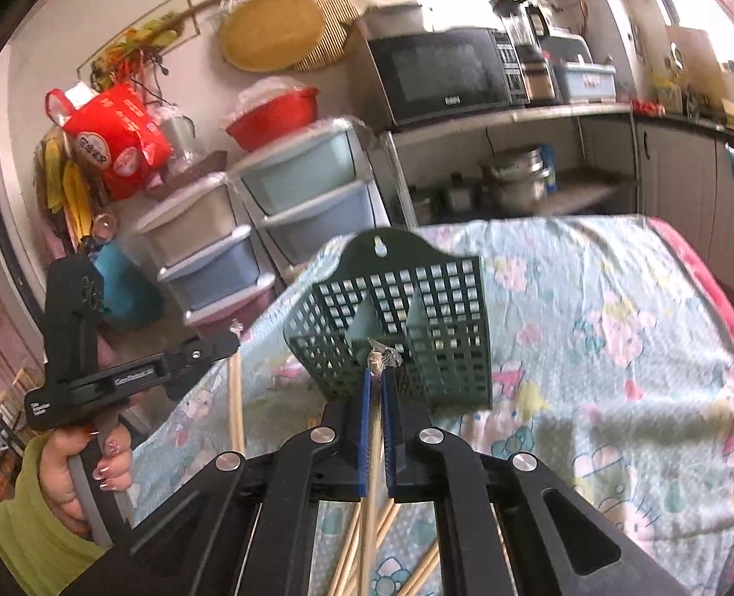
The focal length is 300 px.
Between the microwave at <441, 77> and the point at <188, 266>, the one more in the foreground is the microwave at <441, 77>.
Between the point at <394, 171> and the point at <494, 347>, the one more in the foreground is the point at <494, 347>.
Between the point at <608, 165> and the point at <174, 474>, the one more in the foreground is the point at <174, 474>.
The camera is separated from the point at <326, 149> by 69.3 cm.
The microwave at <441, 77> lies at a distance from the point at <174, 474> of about 100.1 cm.
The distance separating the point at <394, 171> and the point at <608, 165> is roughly 121.5 cm.
